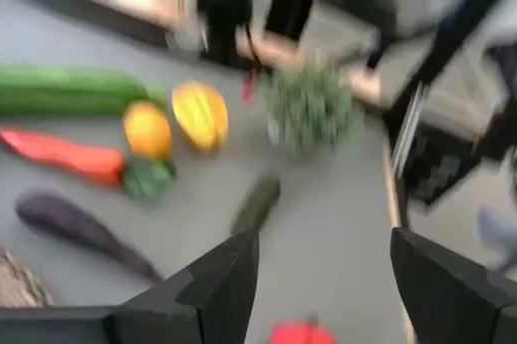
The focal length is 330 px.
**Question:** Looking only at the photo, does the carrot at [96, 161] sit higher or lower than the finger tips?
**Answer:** higher

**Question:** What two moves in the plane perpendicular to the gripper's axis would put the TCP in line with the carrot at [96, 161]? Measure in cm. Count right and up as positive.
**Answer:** -23.8, -4.6

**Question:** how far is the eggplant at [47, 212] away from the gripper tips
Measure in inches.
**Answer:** 12.8

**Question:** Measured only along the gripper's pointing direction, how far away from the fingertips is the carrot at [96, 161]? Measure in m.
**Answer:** 0.255

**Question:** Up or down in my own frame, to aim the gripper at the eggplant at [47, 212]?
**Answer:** down

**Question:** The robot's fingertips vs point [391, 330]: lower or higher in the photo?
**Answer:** higher

